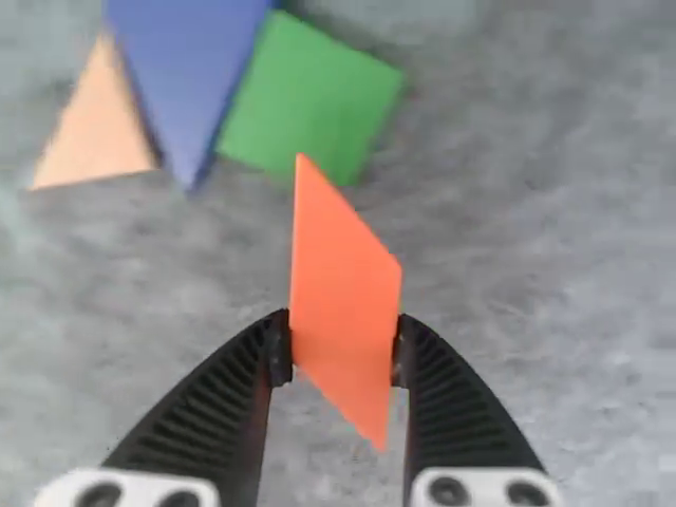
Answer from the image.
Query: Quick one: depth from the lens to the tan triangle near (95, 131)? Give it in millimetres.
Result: 129
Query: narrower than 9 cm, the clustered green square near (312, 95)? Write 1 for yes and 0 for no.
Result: 1
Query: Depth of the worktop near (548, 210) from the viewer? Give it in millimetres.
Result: 141
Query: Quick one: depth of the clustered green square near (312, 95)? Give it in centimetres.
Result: 12.4
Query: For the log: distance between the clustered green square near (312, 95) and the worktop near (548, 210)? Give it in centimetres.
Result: 7.6
